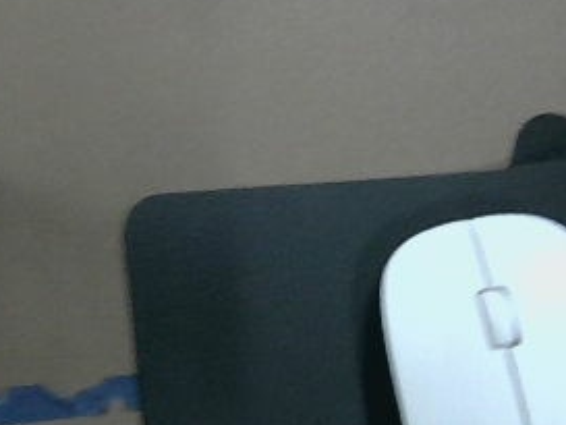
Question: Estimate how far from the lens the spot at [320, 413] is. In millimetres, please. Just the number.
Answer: 260

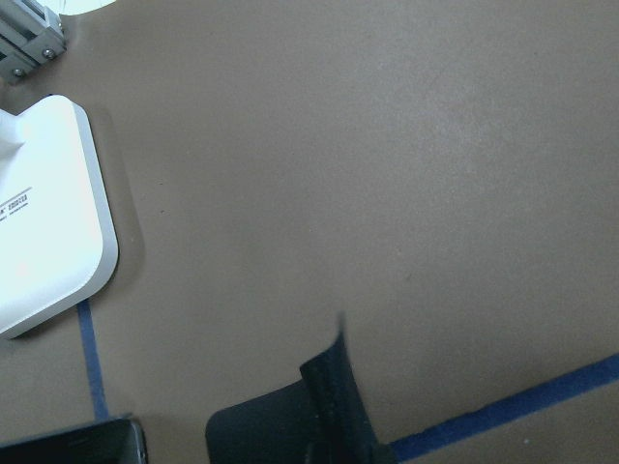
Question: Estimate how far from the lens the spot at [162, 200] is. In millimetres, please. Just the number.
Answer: 306

